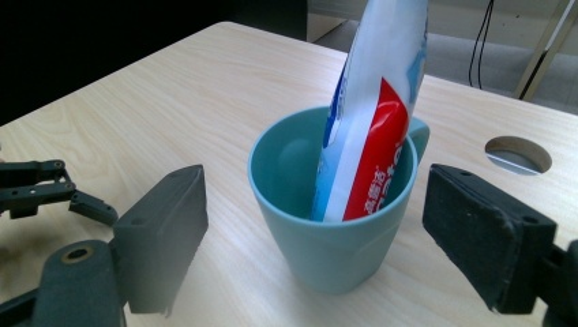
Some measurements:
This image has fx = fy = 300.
Q: Tell me: the tube or pixel (34, 187), which is nearer the camera?
A: the tube
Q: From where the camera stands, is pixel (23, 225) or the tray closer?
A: This photo doesn't show any tray.
Q: Point to the mug, then give the depth in m.
A: (334, 225), 0.12m
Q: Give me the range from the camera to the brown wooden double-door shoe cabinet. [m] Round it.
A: I'd need a view that shows the brown wooden double-door shoe cabinet, and this one doesn't.
Q: How distant is pixel (326, 22) from pixel (209, 113) (m)? Round it.
A: 1.82m
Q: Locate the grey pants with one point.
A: I don't see the grey pants anywhere in the frame.
